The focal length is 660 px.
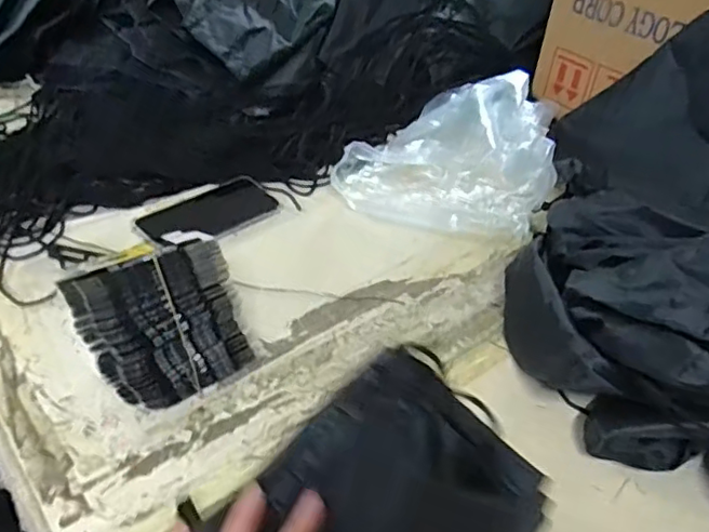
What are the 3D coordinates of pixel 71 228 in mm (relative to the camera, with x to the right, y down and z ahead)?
(-298, -39, 701)

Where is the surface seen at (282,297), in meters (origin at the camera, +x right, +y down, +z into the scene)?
(-0.071, 0.031, 0.651)

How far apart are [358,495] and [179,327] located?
0.758 ft

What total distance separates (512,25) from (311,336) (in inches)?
27.88

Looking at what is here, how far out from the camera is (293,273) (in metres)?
0.686

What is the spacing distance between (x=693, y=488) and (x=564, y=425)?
10.9 centimetres

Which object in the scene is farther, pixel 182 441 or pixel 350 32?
pixel 350 32

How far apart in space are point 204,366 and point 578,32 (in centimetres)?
69.0

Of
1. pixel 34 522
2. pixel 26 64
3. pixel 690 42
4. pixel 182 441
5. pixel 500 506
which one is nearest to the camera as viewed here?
pixel 500 506

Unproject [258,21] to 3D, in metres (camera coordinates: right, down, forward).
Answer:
(-0.127, -0.325, 0.877)

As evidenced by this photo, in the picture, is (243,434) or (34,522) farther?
(243,434)

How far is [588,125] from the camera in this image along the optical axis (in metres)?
0.869

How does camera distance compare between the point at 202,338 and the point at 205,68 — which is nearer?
the point at 202,338

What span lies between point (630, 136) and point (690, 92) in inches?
3.30

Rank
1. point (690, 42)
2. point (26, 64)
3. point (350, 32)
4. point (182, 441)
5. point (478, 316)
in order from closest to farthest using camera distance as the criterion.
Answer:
1. point (182, 441)
2. point (478, 316)
3. point (690, 42)
4. point (26, 64)
5. point (350, 32)

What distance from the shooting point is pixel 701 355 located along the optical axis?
46.7cm

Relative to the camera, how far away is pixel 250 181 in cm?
78.7

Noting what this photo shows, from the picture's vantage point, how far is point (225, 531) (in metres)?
0.374

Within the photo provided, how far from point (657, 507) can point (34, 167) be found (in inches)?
27.95

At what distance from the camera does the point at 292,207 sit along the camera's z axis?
768 millimetres

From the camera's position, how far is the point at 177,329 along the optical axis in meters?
0.538

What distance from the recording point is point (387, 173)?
819mm

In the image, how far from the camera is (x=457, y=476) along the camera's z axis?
35.8 cm
